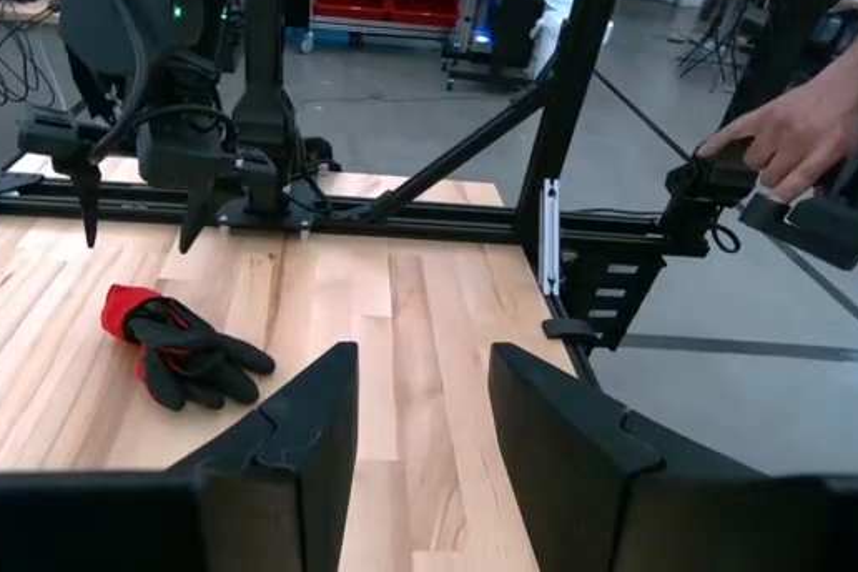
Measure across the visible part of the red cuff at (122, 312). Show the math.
True span ≈ 4.9 cm
Endpoints: (111, 332), (137, 288)
Span in the image = sqrt((137 - 111)^2 + (332 - 288)^2) = 51 px
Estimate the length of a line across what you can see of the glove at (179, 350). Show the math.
True span ≈ 8.2 cm
Endpoints: (153, 396), (198, 318)
Span in the image = sqrt((198 - 153)^2 + (396 - 318)^2) = 90 px
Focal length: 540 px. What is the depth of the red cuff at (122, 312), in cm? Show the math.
Depth = focal length * true span / span in the image = 540 * 4.9 / 51 = 51.9 cm
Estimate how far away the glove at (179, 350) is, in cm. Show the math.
Depth = focal length * true span / span in the image = 540 * 8.2 / 90 = 49.2 cm
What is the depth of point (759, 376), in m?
1.850
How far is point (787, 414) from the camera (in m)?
1.720
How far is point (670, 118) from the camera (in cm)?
380.0
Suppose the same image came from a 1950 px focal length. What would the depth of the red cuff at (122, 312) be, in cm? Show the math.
Depth = focal length * true span / span in the image = 1950 * 4.9 / 51 = 187.4 cm
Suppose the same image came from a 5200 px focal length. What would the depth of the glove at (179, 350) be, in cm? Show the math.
Depth = focal length * true span / span in the image = 5200 * 8.2 / 90 = 473.8 cm
